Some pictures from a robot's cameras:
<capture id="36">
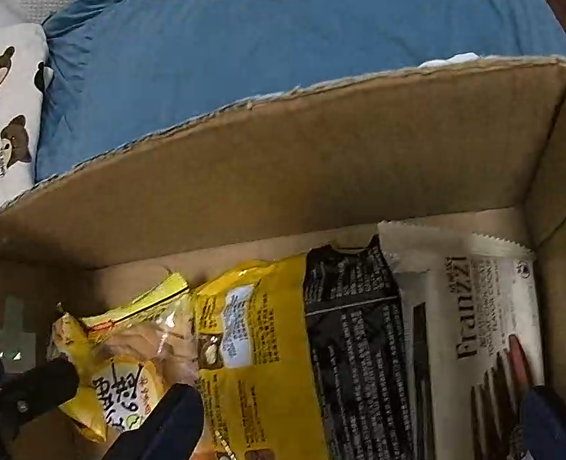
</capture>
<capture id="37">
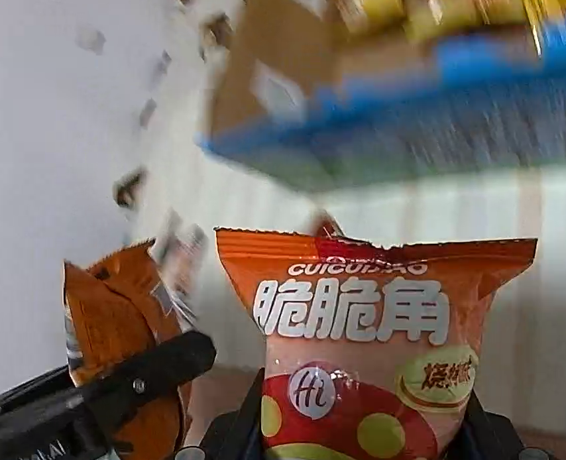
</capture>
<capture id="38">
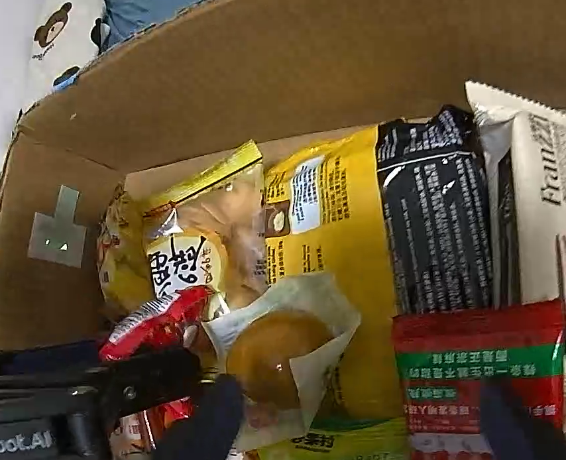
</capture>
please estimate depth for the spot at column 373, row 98 about 19.6 cm
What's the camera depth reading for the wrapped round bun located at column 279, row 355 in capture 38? about 16.0 cm
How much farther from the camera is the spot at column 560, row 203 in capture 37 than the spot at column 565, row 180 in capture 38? 6.5 cm
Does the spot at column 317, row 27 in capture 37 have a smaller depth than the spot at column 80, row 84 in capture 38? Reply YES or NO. NO
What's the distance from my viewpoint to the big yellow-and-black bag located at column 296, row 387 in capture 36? about 16.8 cm
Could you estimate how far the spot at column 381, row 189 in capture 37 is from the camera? about 28.6 cm
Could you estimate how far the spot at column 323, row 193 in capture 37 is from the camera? about 31.9 cm
